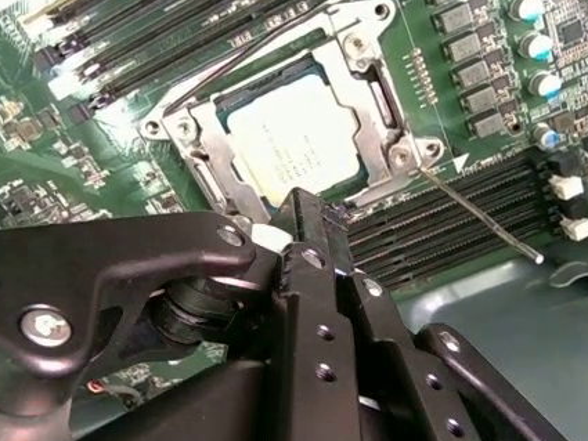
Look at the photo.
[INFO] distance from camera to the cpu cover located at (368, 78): 20.5 cm
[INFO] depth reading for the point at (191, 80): 20.4 cm
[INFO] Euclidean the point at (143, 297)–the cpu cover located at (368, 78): 13.9 cm
